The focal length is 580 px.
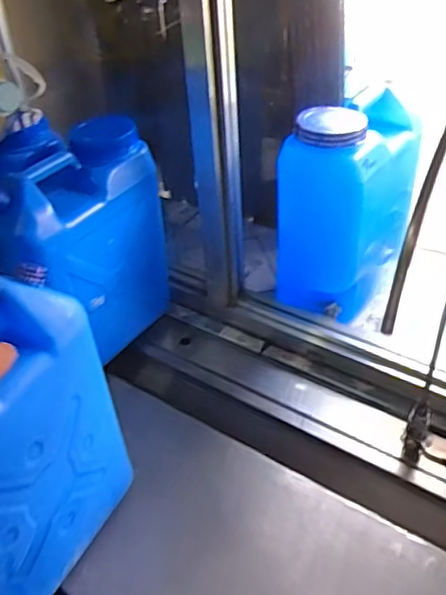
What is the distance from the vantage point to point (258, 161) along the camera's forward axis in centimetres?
136.6

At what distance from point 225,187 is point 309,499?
0.516 m

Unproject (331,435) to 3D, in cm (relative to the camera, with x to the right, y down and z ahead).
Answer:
(18.0, 22.6, 103.0)

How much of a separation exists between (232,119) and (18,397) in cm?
55.7

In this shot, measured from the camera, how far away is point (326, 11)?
108.6 centimetres

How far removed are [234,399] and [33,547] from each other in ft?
1.504

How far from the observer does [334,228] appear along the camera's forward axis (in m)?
1.053

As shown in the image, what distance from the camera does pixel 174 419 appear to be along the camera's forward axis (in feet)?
3.405

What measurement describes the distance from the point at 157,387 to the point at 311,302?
1.106 feet

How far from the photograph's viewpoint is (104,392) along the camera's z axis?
0.810m

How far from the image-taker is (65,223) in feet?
2.951

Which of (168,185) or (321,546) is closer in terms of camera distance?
(321,546)

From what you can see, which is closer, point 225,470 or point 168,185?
point 225,470

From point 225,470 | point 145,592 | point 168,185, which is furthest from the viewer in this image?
point 168,185

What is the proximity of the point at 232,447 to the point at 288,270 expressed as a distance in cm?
35.6

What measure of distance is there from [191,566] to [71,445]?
0.255m

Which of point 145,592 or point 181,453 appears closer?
point 145,592

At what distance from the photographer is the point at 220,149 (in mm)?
963

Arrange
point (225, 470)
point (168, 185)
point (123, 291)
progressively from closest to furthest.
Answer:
1. point (225, 470)
2. point (123, 291)
3. point (168, 185)

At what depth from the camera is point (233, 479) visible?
37.29 inches

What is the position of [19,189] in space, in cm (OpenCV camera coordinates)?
(-31.2, -16.6, 86.2)

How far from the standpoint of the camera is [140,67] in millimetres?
1328

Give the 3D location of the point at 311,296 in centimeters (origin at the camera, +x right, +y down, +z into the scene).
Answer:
(16.9, -0.7, 115.5)
